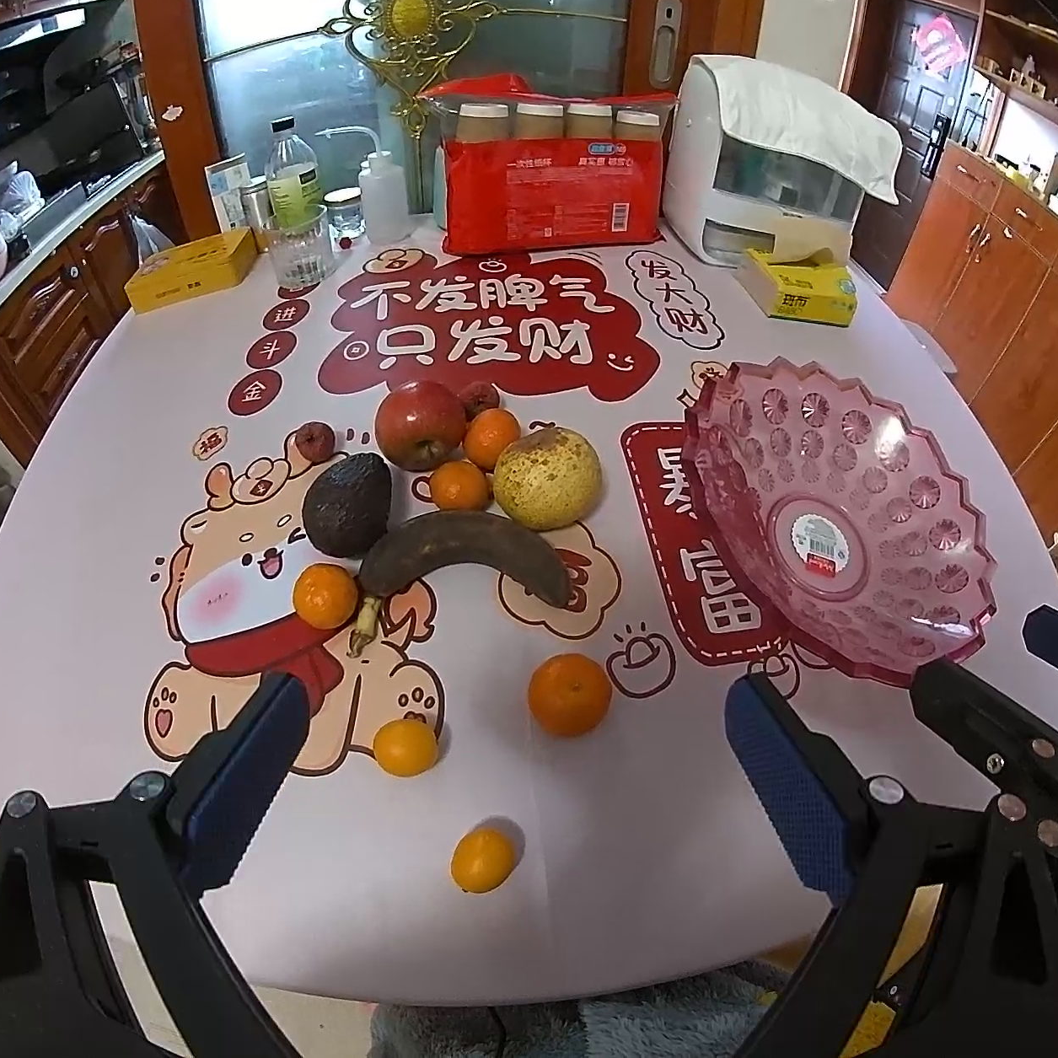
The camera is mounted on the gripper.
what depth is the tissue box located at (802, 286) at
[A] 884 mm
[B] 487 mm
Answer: B
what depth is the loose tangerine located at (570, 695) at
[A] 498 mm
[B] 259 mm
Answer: B
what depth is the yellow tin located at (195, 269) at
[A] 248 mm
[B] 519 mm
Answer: B
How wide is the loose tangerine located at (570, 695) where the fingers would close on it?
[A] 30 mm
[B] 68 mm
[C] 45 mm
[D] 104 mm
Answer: C
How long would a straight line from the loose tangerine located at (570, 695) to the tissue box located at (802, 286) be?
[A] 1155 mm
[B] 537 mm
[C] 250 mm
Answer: B
